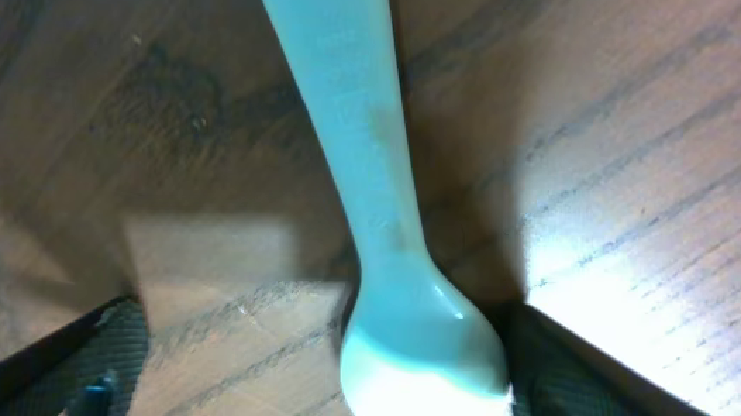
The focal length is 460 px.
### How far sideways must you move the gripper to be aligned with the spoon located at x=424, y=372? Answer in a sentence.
The side offset from the fingertips to the spoon located at x=424, y=372 works out to 2.0 centimetres to the right.

